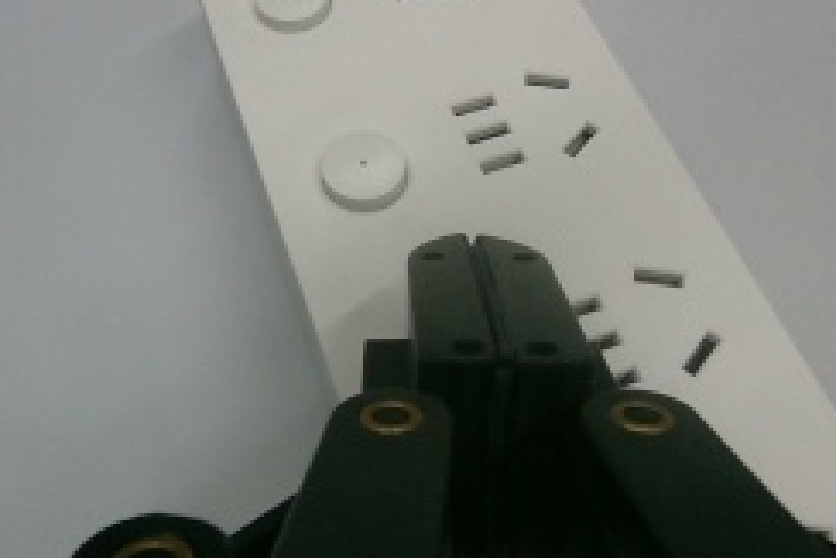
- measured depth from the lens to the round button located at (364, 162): 12.6 centimeters
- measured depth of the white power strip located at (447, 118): 13.2 centimeters
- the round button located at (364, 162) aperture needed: 1.4 centimeters
